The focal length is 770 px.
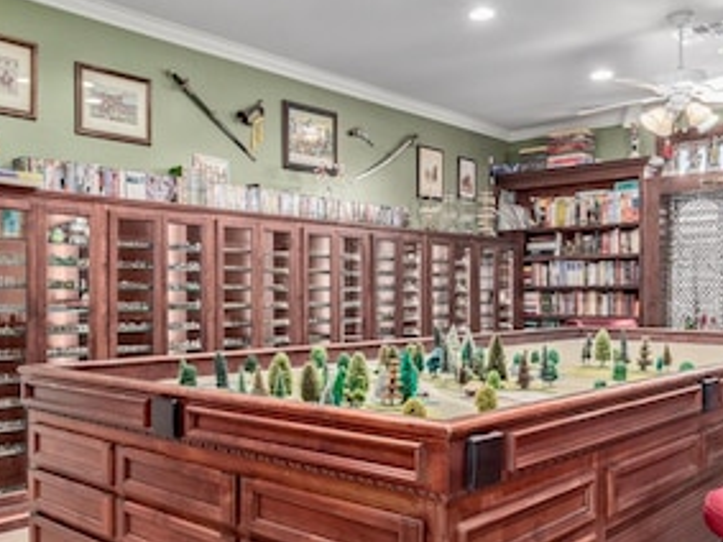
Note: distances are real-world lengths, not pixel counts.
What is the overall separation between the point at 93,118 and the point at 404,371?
357cm

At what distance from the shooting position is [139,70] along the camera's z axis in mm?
5198

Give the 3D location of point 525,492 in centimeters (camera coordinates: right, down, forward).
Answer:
(37, 51, 179)

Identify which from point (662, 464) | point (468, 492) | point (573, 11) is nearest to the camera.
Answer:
point (468, 492)

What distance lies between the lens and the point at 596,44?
5.97 metres

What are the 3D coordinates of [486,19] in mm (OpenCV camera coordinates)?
(851, -1741, 5400)

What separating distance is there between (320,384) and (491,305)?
6220 mm

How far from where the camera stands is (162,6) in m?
4.97

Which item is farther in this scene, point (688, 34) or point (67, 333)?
point (688, 34)

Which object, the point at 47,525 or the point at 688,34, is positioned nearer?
the point at 47,525

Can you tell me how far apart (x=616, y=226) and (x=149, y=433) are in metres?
6.58

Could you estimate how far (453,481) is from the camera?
5.10 feet

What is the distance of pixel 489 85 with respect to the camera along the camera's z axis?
7140mm

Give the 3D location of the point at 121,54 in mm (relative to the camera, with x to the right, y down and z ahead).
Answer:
(-1633, -1458, 5091)

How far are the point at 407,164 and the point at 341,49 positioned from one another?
1.88 metres

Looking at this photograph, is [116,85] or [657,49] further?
[657,49]

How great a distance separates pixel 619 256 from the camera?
787cm

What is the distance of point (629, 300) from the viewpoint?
7.91 m

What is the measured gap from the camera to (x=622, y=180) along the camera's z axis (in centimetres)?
787

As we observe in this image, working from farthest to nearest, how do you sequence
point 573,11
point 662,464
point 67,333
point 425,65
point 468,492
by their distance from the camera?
1. point 425,65
2. point 573,11
3. point 67,333
4. point 662,464
5. point 468,492

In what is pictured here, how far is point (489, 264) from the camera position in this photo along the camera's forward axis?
809 cm

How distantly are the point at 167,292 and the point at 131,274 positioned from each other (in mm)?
255

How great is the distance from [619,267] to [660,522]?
230 inches
